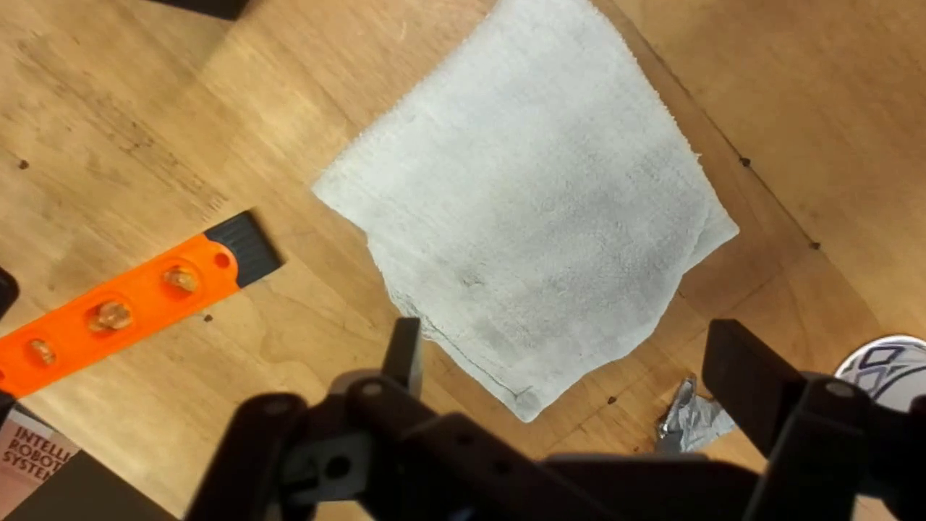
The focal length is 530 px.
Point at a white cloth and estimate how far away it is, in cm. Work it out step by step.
Position in the image: (522, 189)
Edge pixels: (423, 81), (656, 323)
Apparent size = √((656 − 423)² + (323 − 81)²) = 336 px
True size ≈ 18.2 cm
Distance = focal length × true size / apparent size = 530 × 18.2 / 336 = 28.7 cm
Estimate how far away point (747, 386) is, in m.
0.137
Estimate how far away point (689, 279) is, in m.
0.321
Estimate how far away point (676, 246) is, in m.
0.290
